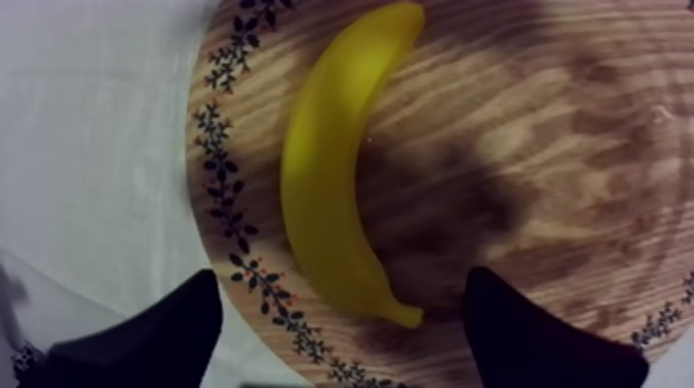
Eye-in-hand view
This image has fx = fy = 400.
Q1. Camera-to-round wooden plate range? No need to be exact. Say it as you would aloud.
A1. Seventeen centimetres

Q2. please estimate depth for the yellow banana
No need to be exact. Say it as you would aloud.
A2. Sixteen centimetres

